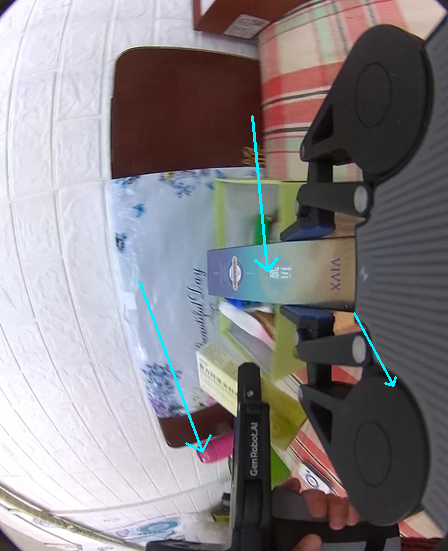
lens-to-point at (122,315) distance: 41.1 centimeters
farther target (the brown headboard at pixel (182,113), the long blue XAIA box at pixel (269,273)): the brown headboard
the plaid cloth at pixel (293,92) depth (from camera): 28.5 centimeters
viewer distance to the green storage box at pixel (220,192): 38.2 centimeters
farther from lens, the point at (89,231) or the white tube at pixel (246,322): the white tube at pixel (246,322)
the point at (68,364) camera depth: 39.0 centimeters
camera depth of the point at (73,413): 42.3 centimeters
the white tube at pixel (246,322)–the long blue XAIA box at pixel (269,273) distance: 28.1 centimeters
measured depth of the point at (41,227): 30.9 centimeters
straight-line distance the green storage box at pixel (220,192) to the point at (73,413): 53.0 centimeters
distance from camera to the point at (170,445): 55.8 centimeters
